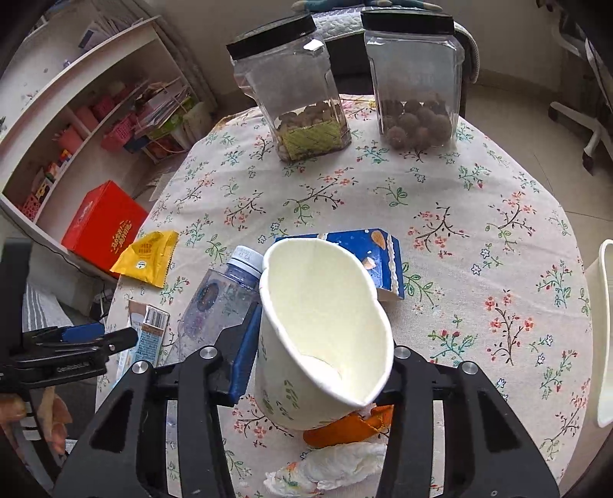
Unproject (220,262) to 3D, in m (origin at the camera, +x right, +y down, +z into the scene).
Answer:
(-0.089, 0.012, 0.234)

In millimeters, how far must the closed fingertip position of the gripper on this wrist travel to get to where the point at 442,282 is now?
109

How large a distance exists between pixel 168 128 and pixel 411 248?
114.5 cm

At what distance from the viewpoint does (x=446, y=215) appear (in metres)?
0.18

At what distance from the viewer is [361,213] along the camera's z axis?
0.21m

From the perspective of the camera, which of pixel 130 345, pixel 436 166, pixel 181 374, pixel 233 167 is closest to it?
pixel 181 374

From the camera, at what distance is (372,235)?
17.1cm

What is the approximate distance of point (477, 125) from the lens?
0.55 m

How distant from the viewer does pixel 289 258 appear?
0.10 m

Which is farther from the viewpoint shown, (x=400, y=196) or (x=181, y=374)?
(x=400, y=196)

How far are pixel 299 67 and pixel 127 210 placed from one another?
0.72 m

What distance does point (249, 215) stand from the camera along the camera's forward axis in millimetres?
251

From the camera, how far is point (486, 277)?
14.9 centimetres

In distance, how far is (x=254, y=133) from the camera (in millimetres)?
328

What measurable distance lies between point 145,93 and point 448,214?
1229mm

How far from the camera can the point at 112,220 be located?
1.814ft

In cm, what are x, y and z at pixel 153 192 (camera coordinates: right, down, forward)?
(-73.0, -27.8, 93.2)

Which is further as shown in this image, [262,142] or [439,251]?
[262,142]

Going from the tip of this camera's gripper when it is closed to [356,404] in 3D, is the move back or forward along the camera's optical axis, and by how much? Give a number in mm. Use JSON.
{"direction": "back", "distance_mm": 74}

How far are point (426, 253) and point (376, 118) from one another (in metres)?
0.21

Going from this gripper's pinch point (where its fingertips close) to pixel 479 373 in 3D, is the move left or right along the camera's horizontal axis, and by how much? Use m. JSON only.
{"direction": "right", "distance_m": 0.060}

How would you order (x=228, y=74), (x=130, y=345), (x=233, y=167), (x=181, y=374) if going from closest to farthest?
(x=181, y=374), (x=130, y=345), (x=233, y=167), (x=228, y=74)

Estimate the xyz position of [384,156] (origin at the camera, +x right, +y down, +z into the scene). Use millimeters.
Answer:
(85, -103, 236)

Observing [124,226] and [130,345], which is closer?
[130,345]

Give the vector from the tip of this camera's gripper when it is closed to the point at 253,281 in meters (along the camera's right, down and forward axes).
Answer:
(-0.040, -0.014, 0.042)

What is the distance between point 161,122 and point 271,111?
0.93 metres

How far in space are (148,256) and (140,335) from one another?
0.13 m
